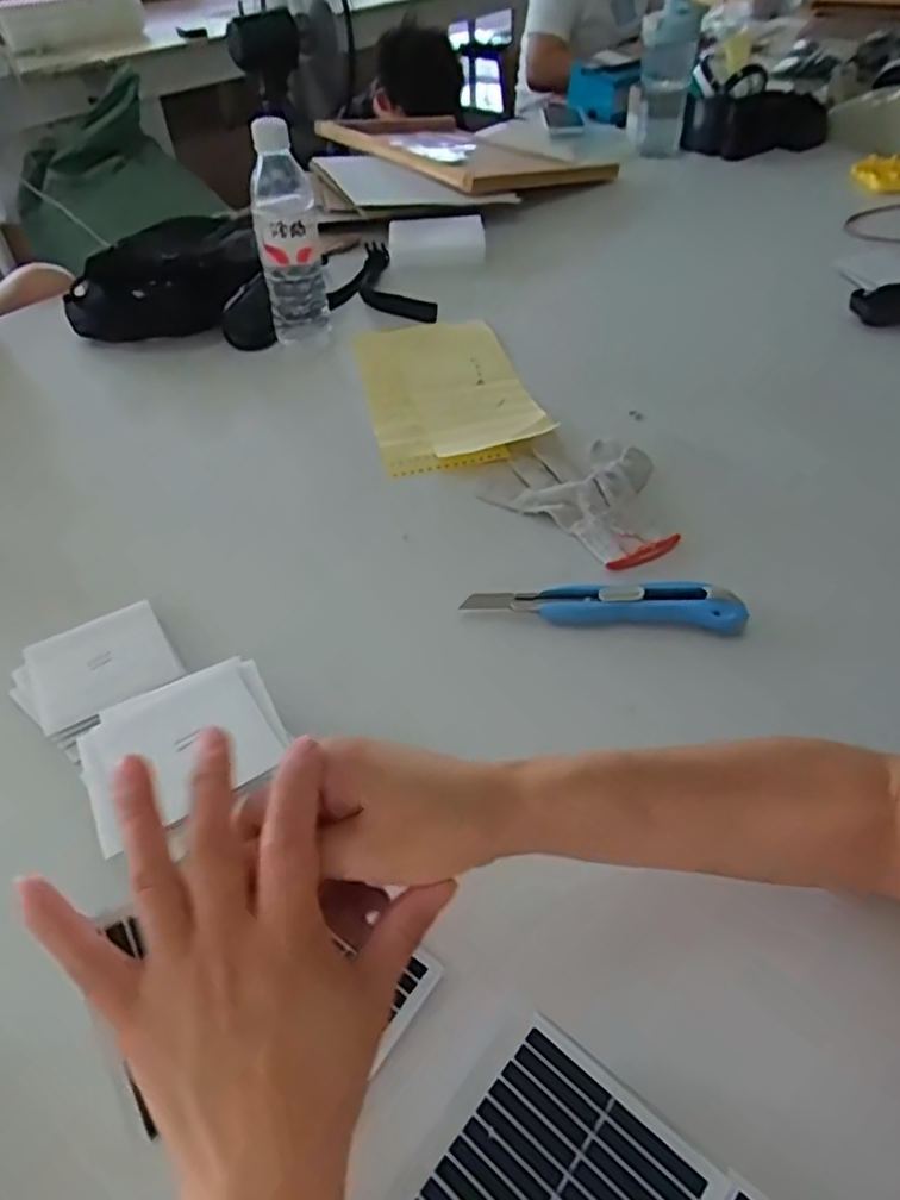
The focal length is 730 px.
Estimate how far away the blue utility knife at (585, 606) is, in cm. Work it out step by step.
Edges: (470, 595), (749, 612)
Actual span across the line of sight: about 20.1 cm
Span in pixels = sqrt((749 - 470)^2 + (612 - 595)^2) = 280 px
Depth = focal length * actual span / span in pixels = 730 * 20.1 / 280 = 52.4 cm
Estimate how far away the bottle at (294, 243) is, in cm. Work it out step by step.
Edges: (271, 116), (300, 340)
Actual span across the line of sight: about 23.6 cm
Span in pixels = sqrt((300 - 271)^2 + (340 - 116)^2) = 226 px
Depth = focal length * actual span / span in pixels = 730 * 23.6 / 226 = 76.2 cm
